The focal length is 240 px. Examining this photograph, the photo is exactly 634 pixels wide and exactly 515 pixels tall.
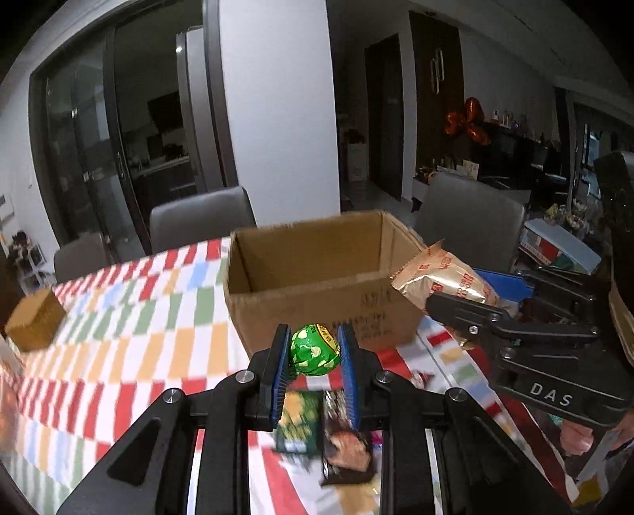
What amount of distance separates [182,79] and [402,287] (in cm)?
171.9

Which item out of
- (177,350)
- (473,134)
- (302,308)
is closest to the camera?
(302,308)

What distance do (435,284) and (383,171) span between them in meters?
3.34

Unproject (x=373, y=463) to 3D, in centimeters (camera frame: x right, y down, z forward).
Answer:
(6.2, 20.4, 19.1)

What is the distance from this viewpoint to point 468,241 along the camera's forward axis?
0.64 metres

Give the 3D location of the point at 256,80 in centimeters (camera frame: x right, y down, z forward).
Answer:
(-30.0, -99.2, 96.8)

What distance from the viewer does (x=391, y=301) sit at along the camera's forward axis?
10.15 inches

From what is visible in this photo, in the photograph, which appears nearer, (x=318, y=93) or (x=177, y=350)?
(x=177, y=350)

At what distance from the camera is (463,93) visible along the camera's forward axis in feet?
5.65

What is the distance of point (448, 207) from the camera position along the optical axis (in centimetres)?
69.0

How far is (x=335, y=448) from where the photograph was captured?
204 mm

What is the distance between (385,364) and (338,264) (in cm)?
17.3

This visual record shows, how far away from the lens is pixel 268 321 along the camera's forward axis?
0.24 metres

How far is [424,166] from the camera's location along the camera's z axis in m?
2.19

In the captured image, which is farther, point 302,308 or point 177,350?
point 177,350

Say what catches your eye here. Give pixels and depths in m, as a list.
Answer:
- green foil candy [315, 350]: 0.103 m

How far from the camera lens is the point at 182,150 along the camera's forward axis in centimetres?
281.3

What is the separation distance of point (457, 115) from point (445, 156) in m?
0.51
